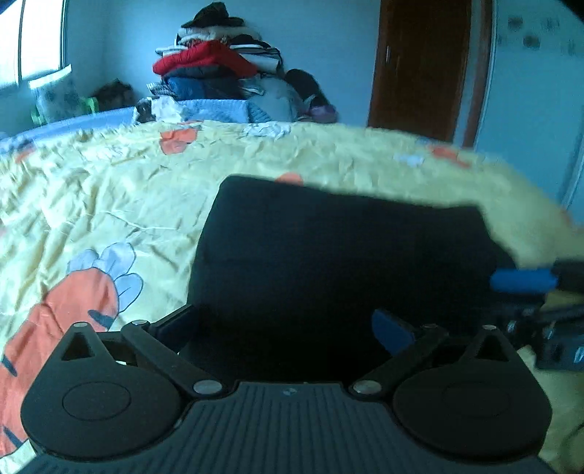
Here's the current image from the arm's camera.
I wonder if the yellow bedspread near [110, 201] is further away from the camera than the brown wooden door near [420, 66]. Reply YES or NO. NO
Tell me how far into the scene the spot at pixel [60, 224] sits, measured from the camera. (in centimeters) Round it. 23 centimeters
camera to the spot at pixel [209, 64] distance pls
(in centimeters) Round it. 134 centimeters
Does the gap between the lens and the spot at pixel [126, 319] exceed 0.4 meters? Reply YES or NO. NO
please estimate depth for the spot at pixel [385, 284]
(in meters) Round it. 0.17 meters
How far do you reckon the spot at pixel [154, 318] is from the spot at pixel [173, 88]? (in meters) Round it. 1.73 meters
